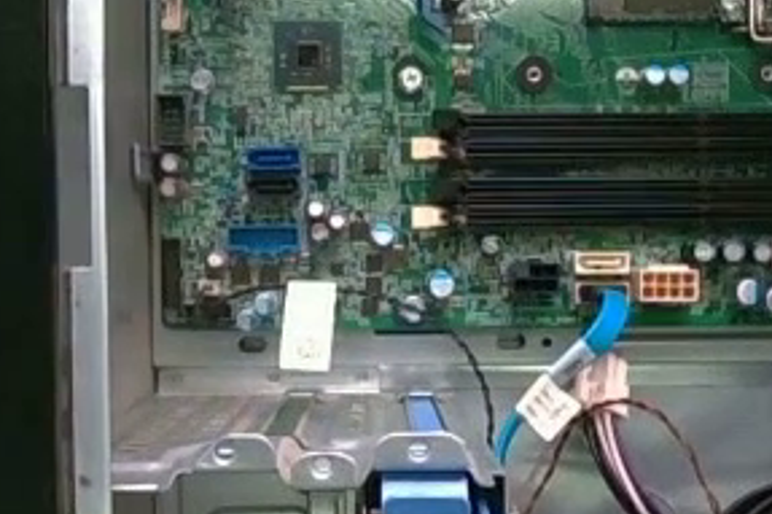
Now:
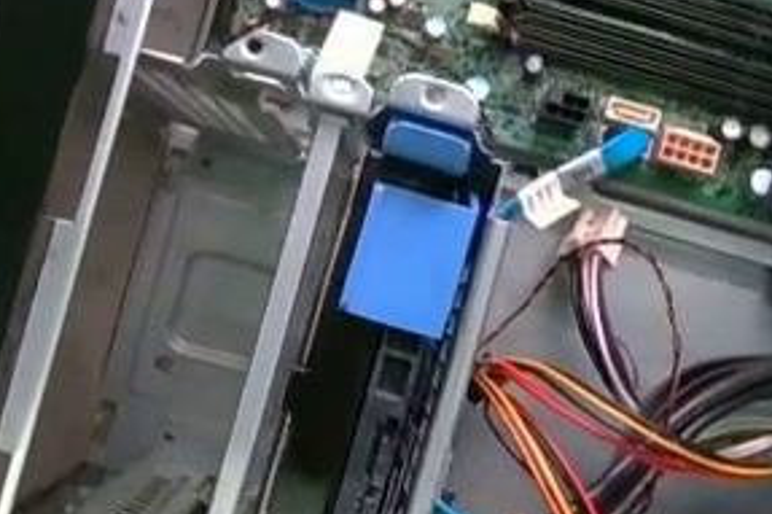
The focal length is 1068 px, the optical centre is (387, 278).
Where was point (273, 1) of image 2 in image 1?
[215, 258]
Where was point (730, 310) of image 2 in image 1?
[750, 412]
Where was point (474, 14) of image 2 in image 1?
[417, 217]
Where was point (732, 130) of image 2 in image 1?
[705, 252]
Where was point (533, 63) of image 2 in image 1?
[489, 244]
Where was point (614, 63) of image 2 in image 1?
[569, 217]
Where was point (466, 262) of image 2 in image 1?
out of view
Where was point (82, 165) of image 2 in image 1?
out of view
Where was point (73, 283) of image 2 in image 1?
out of view
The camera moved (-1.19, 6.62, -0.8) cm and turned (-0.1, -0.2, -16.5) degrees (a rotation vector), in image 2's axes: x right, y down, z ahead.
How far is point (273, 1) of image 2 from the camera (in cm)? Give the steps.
Match in image 1: (215, 258)
Lens distortion: small
Corrected for the turn = (215, 258) rotated by (0.1, 0.2, 16.5) degrees = (232, 209)
Disparity in y = 209 − 1 = 208 px
Pixels from centre = 209 − 278 = -69 px
Depth = (focal length × move down − pixels from centre × move ahead) ÷ disparity = (1068 × 6.62 − (-69) × (-0.8)) ÷ 208 = (7070.16 − 55.2) ÷ 208 = 7014.96 ÷ 208 = 33.7 cm
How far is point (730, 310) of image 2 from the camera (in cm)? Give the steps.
Match in image 1: (750, 412)
Lens distortion: small
Corrected for the turn = (750, 412) rotated by (0.1, 0.2, 16.5) degrees = (701, 508)
Disparity in y = 508 − 310 = 198 px
Pixels from centre = 508 − 278 = 230 px
Depth = (focal length × move down − pixels from centre × move ahead) ÷ disparity = (1068 × 6.62 − 230 × (-0.8)) ÷ 198 = (7070.16 − (-184)) ÷ 198 = 7254.16 ÷ 198 = 36.6 cm
